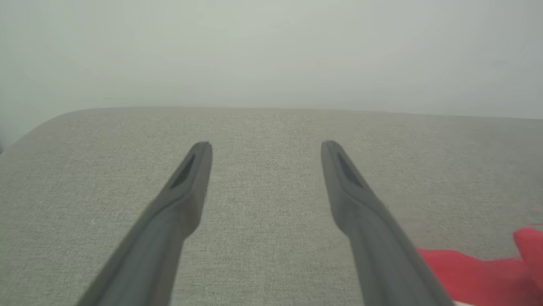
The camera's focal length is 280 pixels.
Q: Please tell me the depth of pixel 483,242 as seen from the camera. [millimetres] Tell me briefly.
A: Pixel 483,242 appears at a camera distance of 269 millimetres.
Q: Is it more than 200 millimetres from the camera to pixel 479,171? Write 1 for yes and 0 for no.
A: 1
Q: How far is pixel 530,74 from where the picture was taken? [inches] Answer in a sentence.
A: From the viewpoint of this photo, pixel 530,74 is 24.6 inches away.
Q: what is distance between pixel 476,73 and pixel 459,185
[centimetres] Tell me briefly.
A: Pixel 476,73 and pixel 459,185 sit about 45.6 centimetres from each other.
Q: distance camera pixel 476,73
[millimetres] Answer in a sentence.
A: The estimated depth of pixel 476,73 from the camera is 627 millimetres.
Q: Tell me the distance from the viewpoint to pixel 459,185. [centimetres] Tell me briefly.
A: Along the camera's viewing axis, pixel 459,185 is 32.9 centimetres out.
